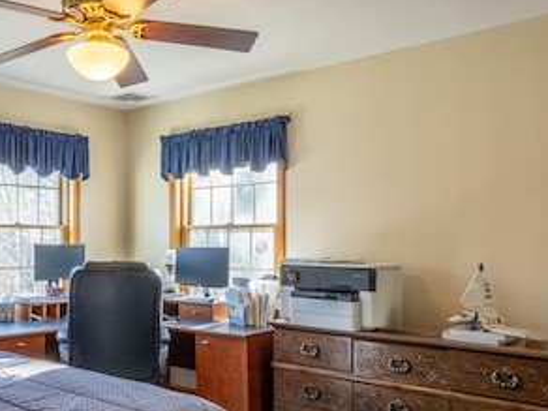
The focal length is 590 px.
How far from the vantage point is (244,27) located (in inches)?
138

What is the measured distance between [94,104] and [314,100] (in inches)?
76.9

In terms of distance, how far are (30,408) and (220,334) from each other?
2047 millimetres

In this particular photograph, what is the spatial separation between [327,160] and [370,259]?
0.74m

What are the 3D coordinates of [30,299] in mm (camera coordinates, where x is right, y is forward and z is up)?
(-1732, 3950, -663)

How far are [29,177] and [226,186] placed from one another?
159 centimetres

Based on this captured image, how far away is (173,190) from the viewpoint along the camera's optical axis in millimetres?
4981

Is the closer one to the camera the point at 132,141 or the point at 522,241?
the point at 522,241

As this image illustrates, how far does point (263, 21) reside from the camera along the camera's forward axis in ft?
11.3

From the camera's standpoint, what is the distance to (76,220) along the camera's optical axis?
4.81 metres

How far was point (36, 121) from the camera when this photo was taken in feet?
15.0

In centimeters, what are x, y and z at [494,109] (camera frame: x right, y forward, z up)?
(118, 371, 51)

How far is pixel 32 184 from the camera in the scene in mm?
4568

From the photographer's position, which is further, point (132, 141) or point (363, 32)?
point (132, 141)

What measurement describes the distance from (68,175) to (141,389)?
10.1ft

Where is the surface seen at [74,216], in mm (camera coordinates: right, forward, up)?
(-1686, 4799, -88)

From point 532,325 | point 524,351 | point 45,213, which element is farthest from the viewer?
point 45,213

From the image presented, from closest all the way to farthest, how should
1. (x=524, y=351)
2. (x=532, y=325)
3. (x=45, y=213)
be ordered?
1. (x=524, y=351)
2. (x=532, y=325)
3. (x=45, y=213)

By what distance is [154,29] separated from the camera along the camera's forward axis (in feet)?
8.35

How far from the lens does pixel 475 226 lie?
12.1ft

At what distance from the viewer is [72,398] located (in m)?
1.86

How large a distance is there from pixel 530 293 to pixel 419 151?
103 cm

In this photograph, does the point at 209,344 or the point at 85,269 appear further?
the point at 209,344
